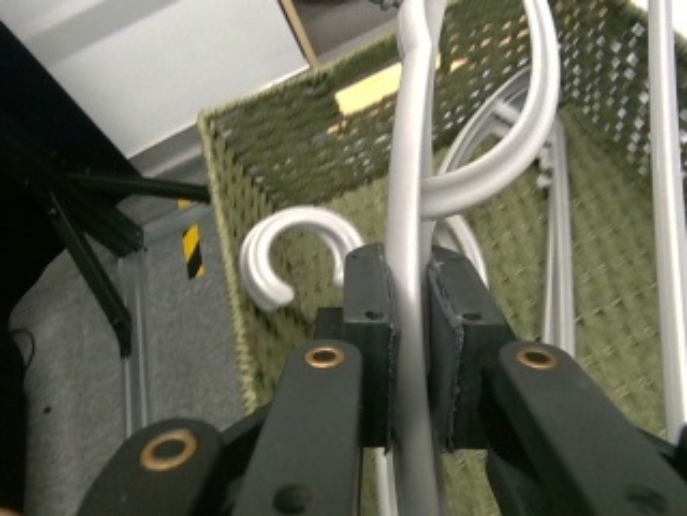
> Please report the distance between the lens and the spot at pixel (89, 390). (Unit: mm)
1117 mm.
> Could you estimate how far the spot at pixel (475, 63) is from the camera in mm?
336 mm.
> Find the distance between the spot at pixel (104, 403) and the camera. (Unit: mm)
1084 mm.
> Check which of the spot at pixel (681, 50) and the spot at pixel (41, 377) is farther from the camera.
The spot at pixel (41, 377).
> Say which is more distant from the camera: the spot at pixel (164, 297) or the spot at pixel (535, 237).
The spot at pixel (164, 297).
